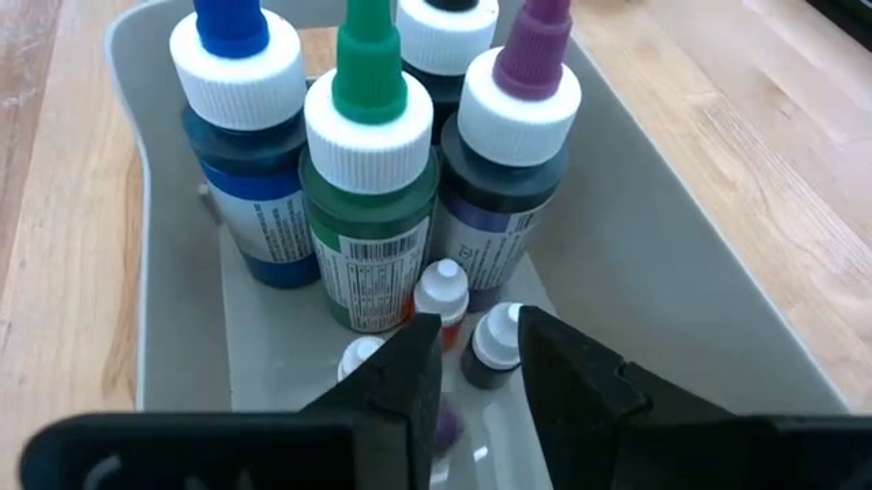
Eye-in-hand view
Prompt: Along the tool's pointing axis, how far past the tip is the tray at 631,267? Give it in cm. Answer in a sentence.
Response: In the gripper's forward direction, the gap from the tips to the tray at 631,267 measures 2.8 cm.

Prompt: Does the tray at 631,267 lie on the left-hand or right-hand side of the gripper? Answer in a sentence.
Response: To grasp the tray at 631,267, the jaws have to slide right.

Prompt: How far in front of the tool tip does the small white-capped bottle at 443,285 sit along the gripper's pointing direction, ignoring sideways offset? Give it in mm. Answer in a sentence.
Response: In the gripper's forward direction, the gap from the tips to the small white-capped bottle at 443,285 measures 20 mm.

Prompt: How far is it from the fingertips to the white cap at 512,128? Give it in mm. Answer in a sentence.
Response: The separation between the fingertips and the white cap at 512,128 measures 46 mm.

